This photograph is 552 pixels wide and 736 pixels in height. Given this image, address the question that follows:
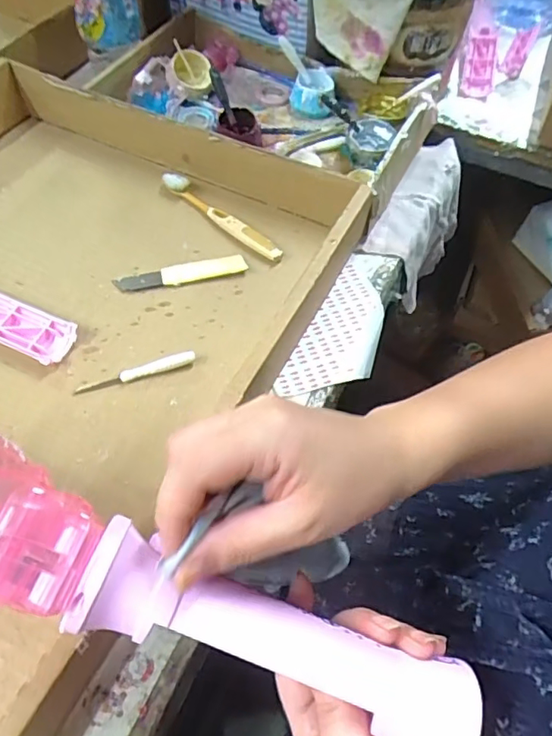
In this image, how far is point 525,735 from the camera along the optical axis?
250mm

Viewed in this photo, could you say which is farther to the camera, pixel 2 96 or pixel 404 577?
pixel 2 96

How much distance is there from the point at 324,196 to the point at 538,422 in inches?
9.99

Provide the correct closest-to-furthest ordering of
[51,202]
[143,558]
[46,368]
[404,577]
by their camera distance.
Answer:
[143,558] < [46,368] < [404,577] < [51,202]

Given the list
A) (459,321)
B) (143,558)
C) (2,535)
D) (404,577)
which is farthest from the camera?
(459,321)

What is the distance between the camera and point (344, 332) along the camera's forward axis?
425 millimetres

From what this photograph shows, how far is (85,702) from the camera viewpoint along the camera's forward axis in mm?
283

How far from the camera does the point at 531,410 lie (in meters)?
0.31

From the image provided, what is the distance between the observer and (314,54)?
55.5 cm

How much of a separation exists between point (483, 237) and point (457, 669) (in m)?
0.68

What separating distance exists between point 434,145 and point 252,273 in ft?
0.91

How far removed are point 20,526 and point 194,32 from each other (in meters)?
0.59

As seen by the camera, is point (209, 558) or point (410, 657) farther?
point (410, 657)

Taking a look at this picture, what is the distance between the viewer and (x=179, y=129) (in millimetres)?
475

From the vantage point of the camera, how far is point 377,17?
1.674ft

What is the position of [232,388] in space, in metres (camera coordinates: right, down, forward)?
(-0.026, 0.012, 0.326)

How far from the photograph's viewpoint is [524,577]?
0.30 m

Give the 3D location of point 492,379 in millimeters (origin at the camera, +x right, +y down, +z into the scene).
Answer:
(126, 6, 321)

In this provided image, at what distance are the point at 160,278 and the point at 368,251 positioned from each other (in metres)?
0.18

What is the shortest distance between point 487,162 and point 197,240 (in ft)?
1.15

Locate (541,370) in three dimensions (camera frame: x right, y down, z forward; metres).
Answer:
(0.156, 0.002, 0.324)

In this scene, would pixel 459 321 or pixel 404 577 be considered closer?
pixel 404 577

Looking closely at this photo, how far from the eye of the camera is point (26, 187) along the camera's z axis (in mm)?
489
